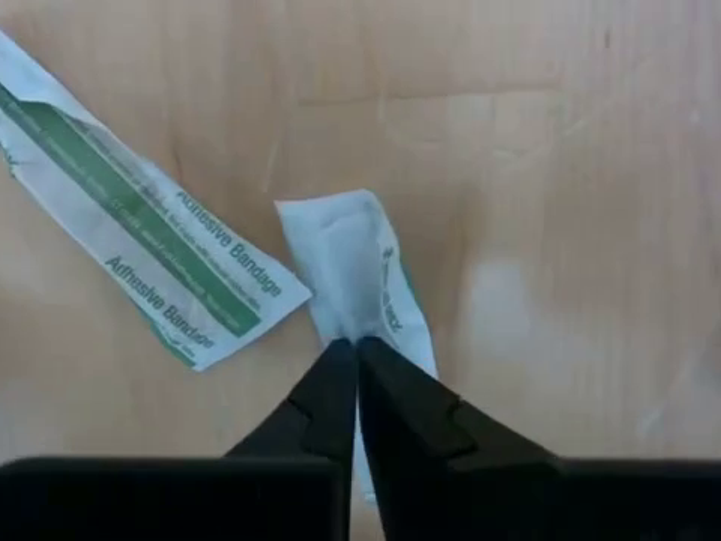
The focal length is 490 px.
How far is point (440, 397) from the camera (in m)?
0.074
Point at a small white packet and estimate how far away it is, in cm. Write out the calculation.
Location: (352, 278)
Opposite edges: (309, 305), (404, 273)
Span in the image = √((404 - 309)² + (305 - 273)²) = 100 px
True span ≈ 2.1 cm
Depth = focal length × true span / span in the image = 490 × 2.1 / 100 = 10.3 cm
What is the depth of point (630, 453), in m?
0.109
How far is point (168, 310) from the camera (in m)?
0.104
